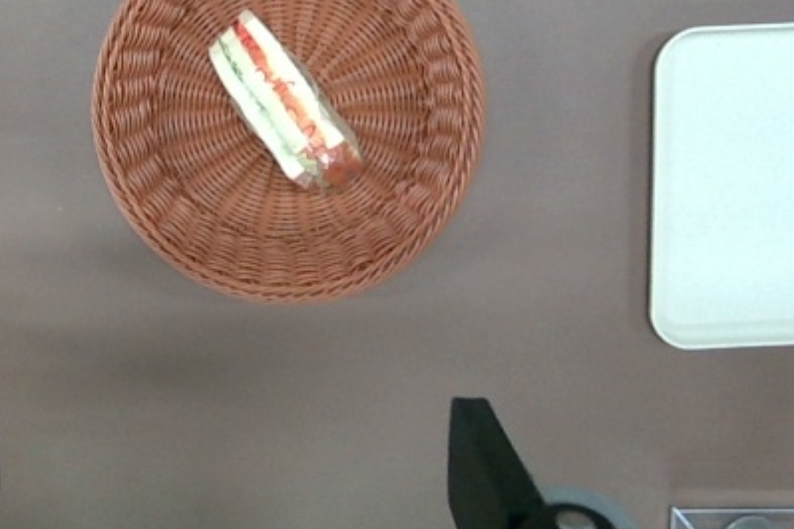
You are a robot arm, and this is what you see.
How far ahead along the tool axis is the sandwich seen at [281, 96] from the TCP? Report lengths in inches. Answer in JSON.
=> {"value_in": 15.0}
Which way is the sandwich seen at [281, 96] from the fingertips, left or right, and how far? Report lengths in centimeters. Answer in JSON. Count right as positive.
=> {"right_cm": 1.1}
